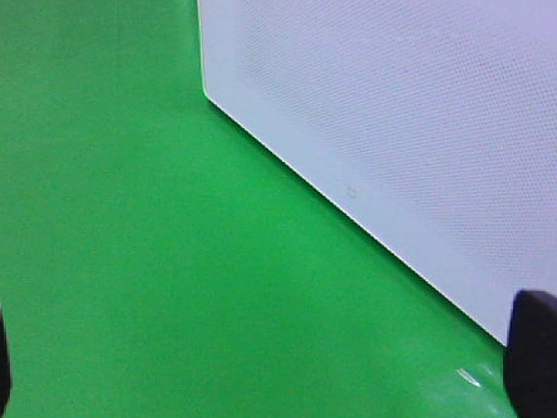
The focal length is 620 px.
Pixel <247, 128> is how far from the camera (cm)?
~52.4 cm
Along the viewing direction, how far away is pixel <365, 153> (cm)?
~41.5 cm
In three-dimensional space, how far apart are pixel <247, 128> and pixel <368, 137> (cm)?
~14.8 cm
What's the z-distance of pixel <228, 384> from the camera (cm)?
~38.8 cm
